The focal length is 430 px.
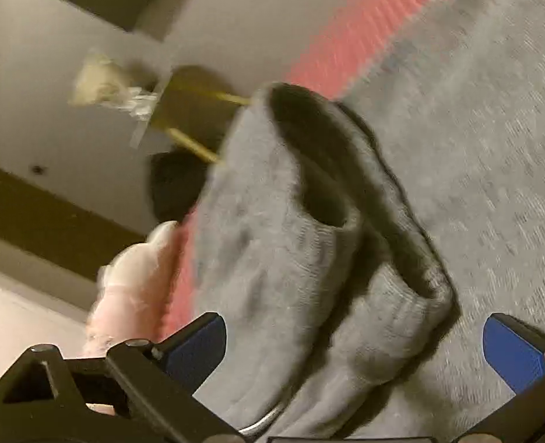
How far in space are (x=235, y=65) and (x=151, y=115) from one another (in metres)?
0.476

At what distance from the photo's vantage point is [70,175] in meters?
2.649

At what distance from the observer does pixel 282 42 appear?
1.926 m

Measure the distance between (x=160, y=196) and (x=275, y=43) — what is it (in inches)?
37.54

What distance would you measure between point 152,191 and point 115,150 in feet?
1.525

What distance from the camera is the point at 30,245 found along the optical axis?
2.953 metres

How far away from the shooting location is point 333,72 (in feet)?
1.483

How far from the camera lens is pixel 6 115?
2.297 m

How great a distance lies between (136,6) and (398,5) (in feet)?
5.848

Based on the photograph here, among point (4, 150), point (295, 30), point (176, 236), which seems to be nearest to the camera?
point (176, 236)

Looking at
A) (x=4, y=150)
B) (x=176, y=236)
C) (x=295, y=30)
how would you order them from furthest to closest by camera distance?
(x=4, y=150) > (x=295, y=30) > (x=176, y=236)

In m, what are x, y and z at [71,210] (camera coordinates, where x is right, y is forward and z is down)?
(-1.408, 2.793, -0.074)

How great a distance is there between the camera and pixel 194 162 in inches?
88.00

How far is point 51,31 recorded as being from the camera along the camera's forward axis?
6.259ft

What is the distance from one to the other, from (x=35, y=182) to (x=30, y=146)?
0.331 m

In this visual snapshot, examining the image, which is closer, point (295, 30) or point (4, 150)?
point (295, 30)

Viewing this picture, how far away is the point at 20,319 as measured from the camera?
66.98 inches

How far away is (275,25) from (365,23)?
5.232ft

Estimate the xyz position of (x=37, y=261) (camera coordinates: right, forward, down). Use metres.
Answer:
(-1.836, 2.992, 0.302)

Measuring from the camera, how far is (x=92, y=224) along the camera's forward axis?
112.84 inches

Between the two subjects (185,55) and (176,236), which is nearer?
(176,236)

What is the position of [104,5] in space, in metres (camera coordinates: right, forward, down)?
(-0.838, 1.765, -0.995)
